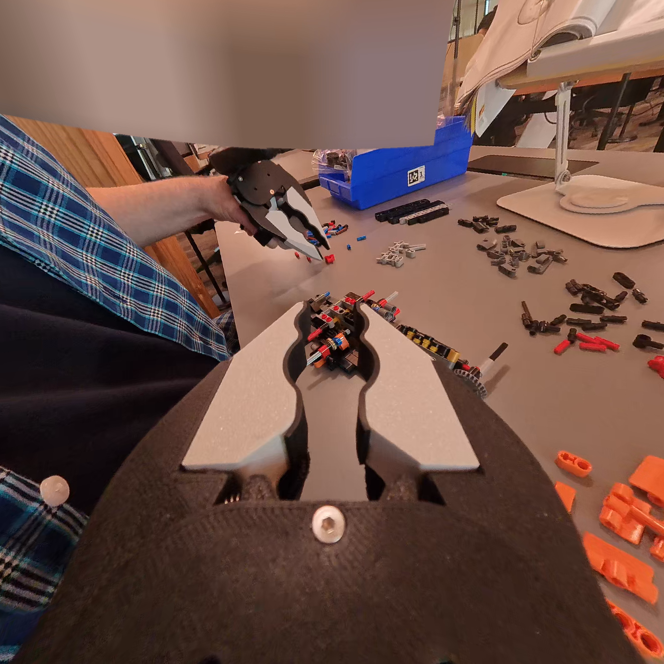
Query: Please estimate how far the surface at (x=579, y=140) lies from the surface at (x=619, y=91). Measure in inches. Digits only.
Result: 84.6
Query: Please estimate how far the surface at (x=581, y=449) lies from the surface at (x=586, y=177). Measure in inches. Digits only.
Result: 20.0
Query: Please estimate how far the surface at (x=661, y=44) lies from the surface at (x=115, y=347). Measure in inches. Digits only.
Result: 20.9
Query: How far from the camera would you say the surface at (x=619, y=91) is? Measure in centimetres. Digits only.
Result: 113.7
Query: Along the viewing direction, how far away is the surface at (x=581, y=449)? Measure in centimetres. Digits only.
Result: 17.1
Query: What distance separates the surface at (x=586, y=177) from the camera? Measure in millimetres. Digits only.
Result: 458
